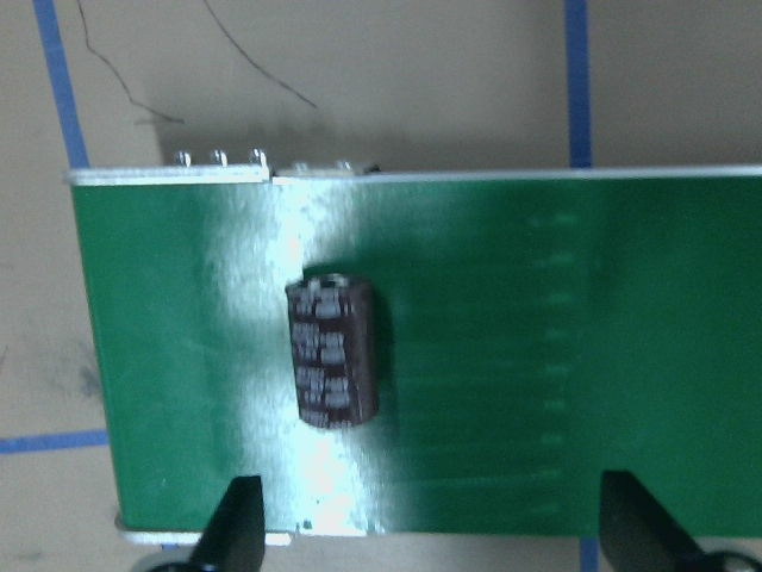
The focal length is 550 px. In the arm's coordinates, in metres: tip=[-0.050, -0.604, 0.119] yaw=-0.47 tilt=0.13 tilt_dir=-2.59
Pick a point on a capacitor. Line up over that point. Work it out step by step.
Capacitor: pixel (331, 304)
Going straight down, the gripper lands at: (425, 399)
Gap right in the image: about -0.035 m
Gap up in the image: about 0.042 m
Image right, in the arm's axes = (cos(yaw), sin(yaw)) = (cos(-0.47), sin(-0.47)) = (0.892, -0.453)
Image up, in the arm's axes = (-sin(yaw), cos(yaw)) = (0.453, 0.892)
Move = gap right * image right + gap up * image up = -0.035 * (0.892, -0.453) + 0.042 * (0.453, 0.892) = (-0.012, 0.053) m
Goal = tip + move = (-0.050, -0.604) + (-0.012, 0.053) = (-0.062, -0.551) m
Distance to move = sqrt((-0.012)^2 + 0.053^2) = 0.054 m
Lined up before the move (within 0.02 m)? 0.054 >= 0.02, so no
